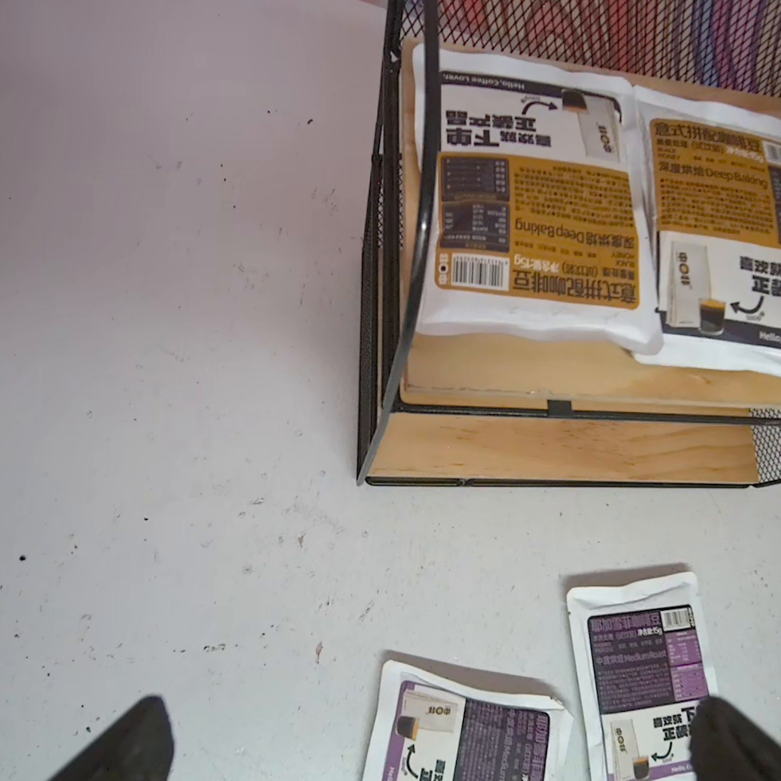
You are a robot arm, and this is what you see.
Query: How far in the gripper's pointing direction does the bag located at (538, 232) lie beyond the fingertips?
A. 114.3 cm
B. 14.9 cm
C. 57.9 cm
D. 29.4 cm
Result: B
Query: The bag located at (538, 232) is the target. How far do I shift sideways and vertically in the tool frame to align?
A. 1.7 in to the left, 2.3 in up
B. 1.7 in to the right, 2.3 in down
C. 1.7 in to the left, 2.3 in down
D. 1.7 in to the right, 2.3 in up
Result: D
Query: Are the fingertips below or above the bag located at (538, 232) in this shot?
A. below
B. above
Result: A
